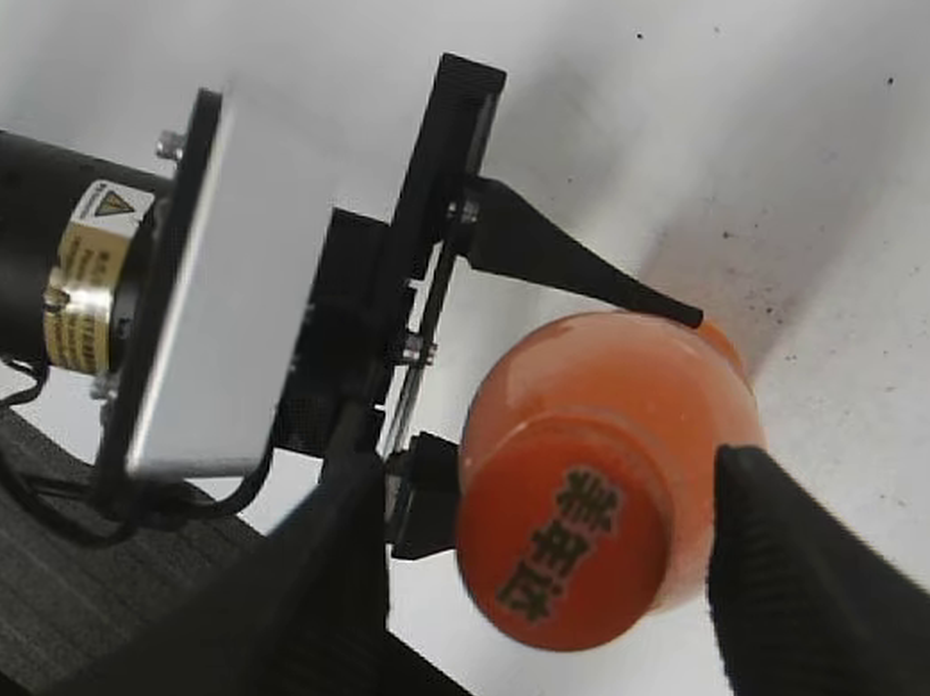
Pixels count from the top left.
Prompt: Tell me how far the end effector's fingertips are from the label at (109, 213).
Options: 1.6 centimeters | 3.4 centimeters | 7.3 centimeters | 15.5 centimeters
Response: 15.5 centimeters

